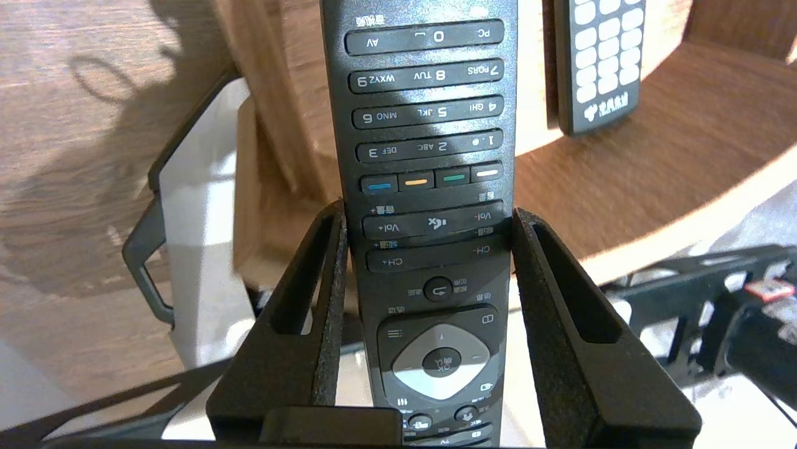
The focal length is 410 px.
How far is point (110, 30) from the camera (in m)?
0.557
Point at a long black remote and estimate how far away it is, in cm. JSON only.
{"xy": [430, 124], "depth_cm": 9.7}
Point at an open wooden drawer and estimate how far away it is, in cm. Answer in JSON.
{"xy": [685, 144], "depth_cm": 23.3}
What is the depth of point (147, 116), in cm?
63.0
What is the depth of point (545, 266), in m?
0.087
